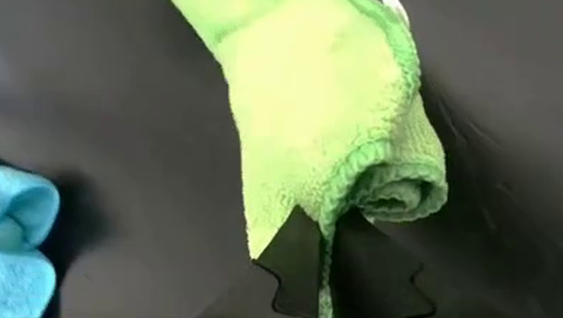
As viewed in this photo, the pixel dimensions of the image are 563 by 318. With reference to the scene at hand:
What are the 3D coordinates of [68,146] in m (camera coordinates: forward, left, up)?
(0.300, 0.139, 0.008)

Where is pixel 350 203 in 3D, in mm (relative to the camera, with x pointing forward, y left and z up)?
(97, -14, -9)

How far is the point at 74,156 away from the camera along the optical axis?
0.30 m

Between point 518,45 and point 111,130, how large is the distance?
224mm

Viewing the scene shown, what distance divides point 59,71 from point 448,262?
26.6 centimetres

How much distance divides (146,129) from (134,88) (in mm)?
27

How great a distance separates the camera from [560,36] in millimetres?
178

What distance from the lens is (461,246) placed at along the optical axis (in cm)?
19.0

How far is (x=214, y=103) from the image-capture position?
0.819ft

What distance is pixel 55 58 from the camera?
31.1cm

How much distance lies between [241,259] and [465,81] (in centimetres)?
13.5

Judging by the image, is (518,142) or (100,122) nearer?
(518,142)

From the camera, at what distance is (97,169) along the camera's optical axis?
0.941 ft

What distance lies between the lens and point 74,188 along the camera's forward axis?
11.65 inches

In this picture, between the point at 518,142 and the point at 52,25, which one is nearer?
the point at 518,142

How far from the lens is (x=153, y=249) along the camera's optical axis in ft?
0.86

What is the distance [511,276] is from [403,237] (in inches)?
1.70

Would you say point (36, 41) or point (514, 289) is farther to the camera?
point (36, 41)

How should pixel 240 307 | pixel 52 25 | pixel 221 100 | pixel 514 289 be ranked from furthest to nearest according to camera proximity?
1. pixel 52 25
2. pixel 221 100
3. pixel 514 289
4. pixel 240 307

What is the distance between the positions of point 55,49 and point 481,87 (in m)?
0.27

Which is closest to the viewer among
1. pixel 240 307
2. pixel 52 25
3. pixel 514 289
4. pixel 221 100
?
pixel 240 307

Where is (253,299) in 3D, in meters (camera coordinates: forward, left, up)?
(0.062, 0.004, -0.019)

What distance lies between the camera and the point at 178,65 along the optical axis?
262mm
